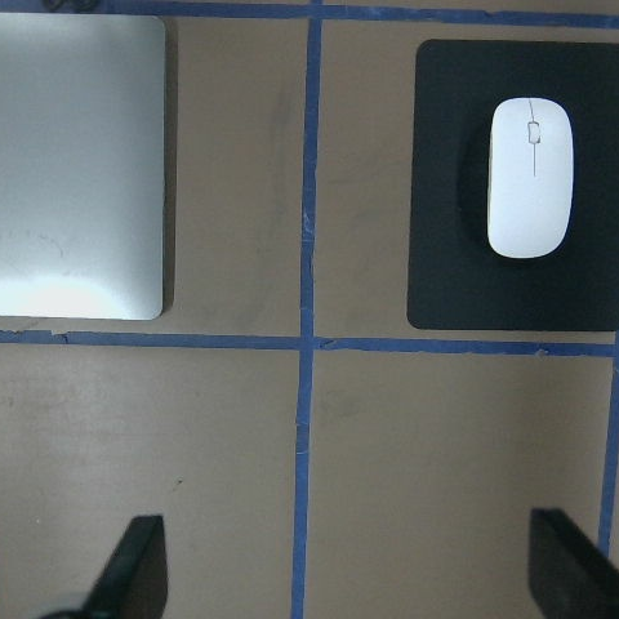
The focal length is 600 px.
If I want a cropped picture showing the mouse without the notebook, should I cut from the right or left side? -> Left
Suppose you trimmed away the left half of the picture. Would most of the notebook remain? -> No
